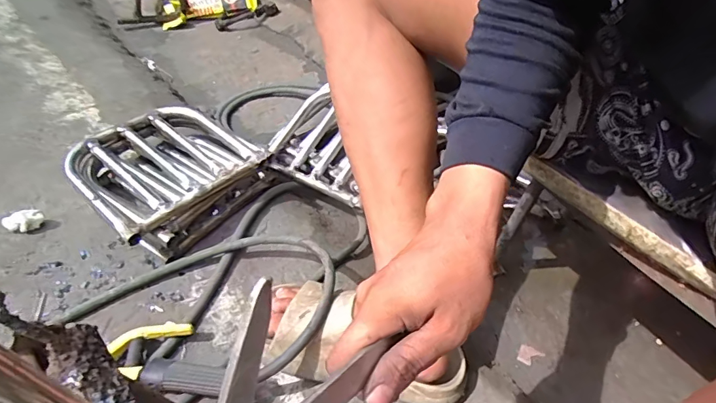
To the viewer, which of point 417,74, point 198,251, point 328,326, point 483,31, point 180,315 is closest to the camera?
point 483,31

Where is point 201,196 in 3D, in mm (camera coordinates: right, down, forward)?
(-242, -8, 691)

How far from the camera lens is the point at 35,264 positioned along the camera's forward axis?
0.68 meters

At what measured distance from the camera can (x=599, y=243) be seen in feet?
2.69

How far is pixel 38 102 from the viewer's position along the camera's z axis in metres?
0.97

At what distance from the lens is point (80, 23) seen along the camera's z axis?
1257 millimetres

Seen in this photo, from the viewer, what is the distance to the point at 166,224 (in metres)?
0.67

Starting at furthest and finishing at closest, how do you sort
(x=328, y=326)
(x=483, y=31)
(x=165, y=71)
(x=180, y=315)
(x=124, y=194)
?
(x=165, y=71), (x=124, y=194), (x=180, y=315), (x=328, y=326), (x=483, y=31)

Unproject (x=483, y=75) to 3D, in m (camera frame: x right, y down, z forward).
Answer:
(0.099, -0.100, 0.348)

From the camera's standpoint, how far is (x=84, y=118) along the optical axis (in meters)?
0.94

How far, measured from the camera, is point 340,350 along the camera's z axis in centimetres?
26.5

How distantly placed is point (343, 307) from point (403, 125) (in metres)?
0.23

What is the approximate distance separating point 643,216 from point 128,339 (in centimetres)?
63.2

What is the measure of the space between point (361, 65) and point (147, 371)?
1.436ft

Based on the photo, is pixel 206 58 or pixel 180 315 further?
pixel 206 58

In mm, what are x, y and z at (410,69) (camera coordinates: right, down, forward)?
(55, -140, 468)

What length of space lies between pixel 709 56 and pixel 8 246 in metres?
0.88

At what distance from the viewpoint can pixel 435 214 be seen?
0.32 meters

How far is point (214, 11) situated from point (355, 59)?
3.677 feet

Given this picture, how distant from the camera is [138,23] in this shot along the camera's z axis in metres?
1.35

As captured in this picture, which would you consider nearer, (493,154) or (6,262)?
(493,154)

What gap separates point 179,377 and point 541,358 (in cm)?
51.0

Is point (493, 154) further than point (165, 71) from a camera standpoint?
No
